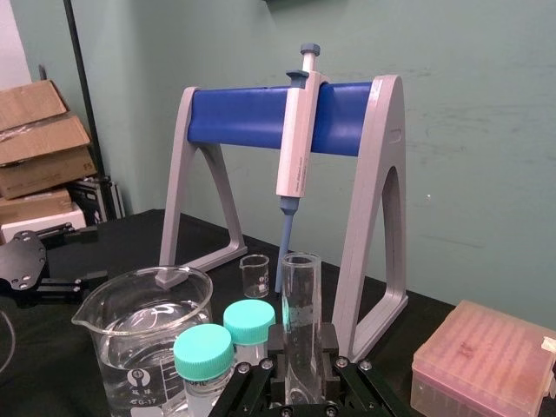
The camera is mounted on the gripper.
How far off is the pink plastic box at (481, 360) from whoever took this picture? 27.5 centimeters
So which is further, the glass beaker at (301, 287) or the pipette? The pipette
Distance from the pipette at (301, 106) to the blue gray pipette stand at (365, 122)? 6.1 centimeters
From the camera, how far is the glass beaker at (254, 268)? 45.2 centimeters
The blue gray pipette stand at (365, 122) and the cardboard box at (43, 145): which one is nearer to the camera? The blue gray pipette stand
